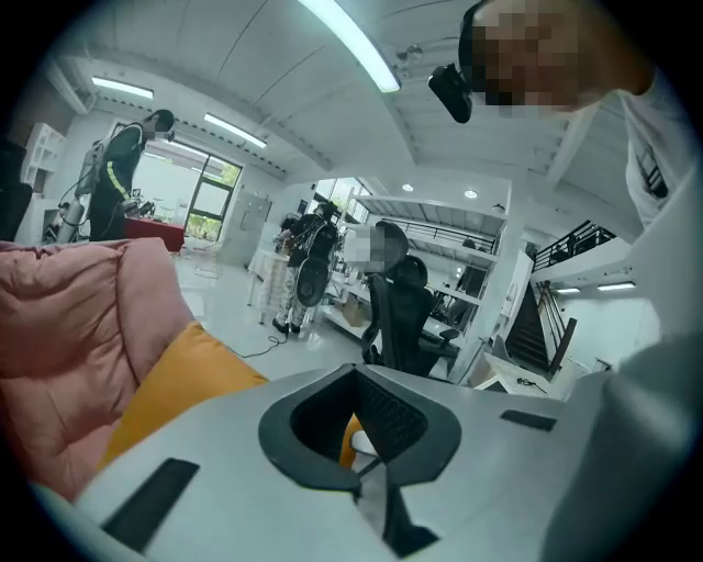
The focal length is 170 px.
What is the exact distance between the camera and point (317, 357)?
4.912 feet

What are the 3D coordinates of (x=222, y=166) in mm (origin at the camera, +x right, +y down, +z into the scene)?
(-3210, -2883, 2959)

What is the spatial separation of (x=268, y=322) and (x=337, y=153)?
3109 mm

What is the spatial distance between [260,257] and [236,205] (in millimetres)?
2649

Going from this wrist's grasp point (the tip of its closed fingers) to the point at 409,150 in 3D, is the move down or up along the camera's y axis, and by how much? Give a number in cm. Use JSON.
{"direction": "up", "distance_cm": 181.6}

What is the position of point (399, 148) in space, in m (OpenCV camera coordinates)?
(0.694, -1.991, 2.015)

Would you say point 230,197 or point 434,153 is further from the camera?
point 230,197

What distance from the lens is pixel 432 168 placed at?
1944mm

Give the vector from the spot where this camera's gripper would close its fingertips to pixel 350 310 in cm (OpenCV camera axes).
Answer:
(-2.8, 32.0, 210.4)

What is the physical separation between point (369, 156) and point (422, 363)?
3127 millimetres

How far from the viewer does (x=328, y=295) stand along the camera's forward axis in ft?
8.918

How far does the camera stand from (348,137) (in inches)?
84.01

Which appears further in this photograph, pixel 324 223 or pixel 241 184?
pixel 241 184

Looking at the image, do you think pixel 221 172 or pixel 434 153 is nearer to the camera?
pixel 434 153

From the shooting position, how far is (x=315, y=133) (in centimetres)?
216.7

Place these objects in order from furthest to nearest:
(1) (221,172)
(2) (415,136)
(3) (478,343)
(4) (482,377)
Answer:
(1) (221,172), (2) (415,136), (3) (478,343), (4) (482,377)

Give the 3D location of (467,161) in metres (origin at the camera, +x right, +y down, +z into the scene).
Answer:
(1.572, -1.656, 1.696)

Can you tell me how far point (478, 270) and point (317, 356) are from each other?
209.4 cm

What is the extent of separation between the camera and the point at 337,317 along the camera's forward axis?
2228 millimetres

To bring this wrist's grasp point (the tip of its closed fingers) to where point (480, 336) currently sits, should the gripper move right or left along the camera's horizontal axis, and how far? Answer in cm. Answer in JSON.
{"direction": "right", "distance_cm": 132.3}

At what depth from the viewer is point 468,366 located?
141.9 cm

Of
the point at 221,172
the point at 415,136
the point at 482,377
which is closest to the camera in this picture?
the point at 482,377

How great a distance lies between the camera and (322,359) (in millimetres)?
1487

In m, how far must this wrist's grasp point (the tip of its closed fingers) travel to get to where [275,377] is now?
1.285

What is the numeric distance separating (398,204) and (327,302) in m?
1.843

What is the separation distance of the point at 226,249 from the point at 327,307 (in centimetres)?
299.5

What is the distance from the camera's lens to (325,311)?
231.4 centimetres
